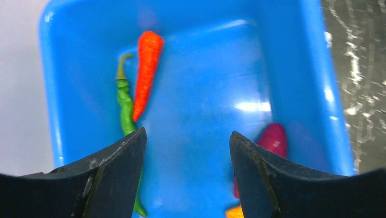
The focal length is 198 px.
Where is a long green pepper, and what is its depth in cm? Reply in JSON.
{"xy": [124, 99], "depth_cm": 32.7}
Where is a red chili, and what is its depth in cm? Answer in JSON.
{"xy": [146, 68], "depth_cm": 31.1}
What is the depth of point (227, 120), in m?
0.304
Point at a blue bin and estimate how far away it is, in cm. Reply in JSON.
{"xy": [200, 91], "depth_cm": 31.6}
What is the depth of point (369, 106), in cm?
26.4
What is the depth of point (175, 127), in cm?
32.3
